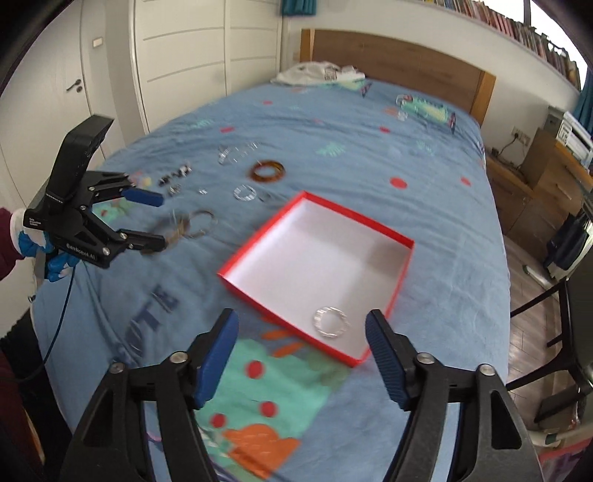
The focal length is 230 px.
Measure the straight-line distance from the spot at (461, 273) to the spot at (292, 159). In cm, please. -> 44.5
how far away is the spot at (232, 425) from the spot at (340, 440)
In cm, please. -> 12.0
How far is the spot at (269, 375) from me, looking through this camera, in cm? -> 23.4
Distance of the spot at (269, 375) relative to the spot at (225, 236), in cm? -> 22.7
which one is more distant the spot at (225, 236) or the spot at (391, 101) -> spot at (391, 101)
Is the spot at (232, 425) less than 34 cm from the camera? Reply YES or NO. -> YES
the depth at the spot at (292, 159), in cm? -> 52.3
